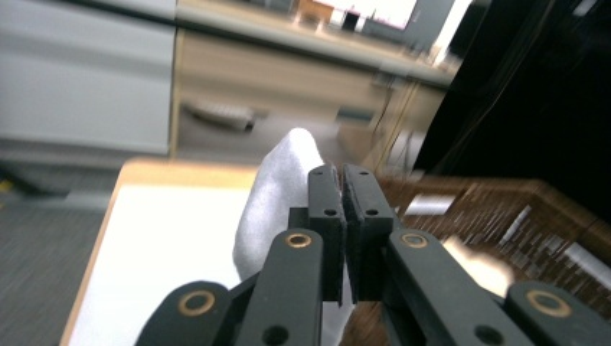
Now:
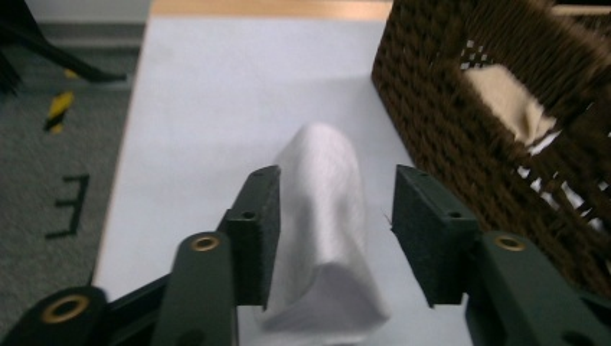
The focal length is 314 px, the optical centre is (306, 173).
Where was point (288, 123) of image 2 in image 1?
hidden
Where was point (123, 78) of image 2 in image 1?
[63, 195]
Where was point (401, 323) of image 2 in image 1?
out of view
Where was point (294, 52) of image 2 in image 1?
[233, 224]
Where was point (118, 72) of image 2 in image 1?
[60, 189]
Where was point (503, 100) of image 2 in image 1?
hidden
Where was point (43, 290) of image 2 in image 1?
out of view
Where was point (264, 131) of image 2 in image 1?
hidden
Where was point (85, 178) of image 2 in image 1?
out of view
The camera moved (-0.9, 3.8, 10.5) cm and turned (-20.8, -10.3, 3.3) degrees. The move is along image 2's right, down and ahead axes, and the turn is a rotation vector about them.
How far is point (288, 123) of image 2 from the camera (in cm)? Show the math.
Match in image 1: hidden, so can't triangulate
Estimated depth ≈ 24.9 cm
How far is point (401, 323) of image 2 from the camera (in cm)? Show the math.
Match in image 1: out of view, so can't triangulate
Estimated depth ≈ 16.5 cm
